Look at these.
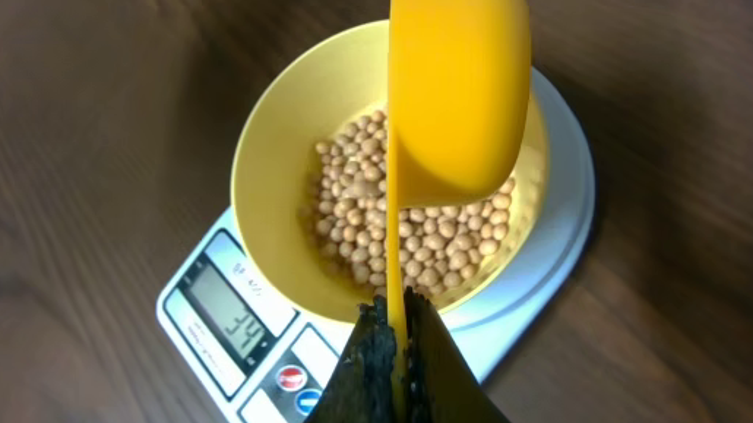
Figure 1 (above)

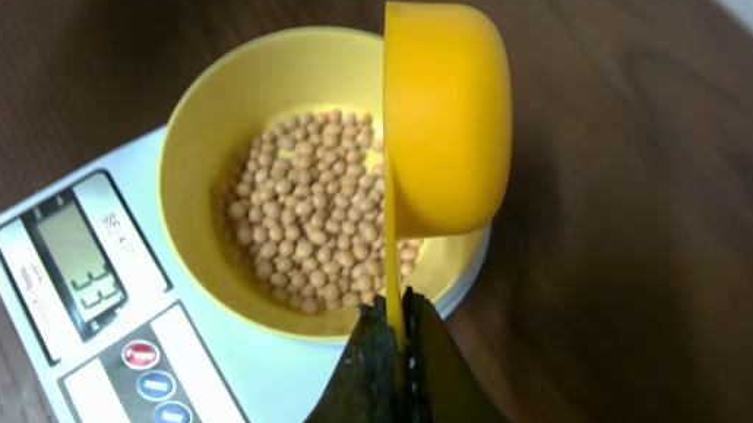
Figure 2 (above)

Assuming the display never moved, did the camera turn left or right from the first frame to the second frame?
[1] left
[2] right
2
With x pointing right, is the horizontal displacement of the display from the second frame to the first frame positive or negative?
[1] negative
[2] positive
2
